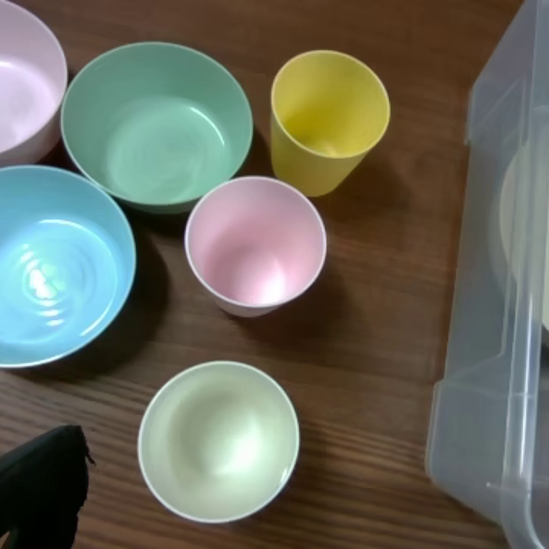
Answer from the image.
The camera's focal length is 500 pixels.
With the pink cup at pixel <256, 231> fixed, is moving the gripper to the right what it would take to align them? no
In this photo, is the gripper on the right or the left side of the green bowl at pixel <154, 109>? right
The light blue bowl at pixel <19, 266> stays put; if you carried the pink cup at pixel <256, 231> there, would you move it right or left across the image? left
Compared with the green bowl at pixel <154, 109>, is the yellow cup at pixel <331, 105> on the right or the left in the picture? right
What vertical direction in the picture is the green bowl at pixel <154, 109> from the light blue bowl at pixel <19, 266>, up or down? up
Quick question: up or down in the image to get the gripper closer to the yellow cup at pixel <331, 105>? up
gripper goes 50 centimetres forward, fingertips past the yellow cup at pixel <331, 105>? yes
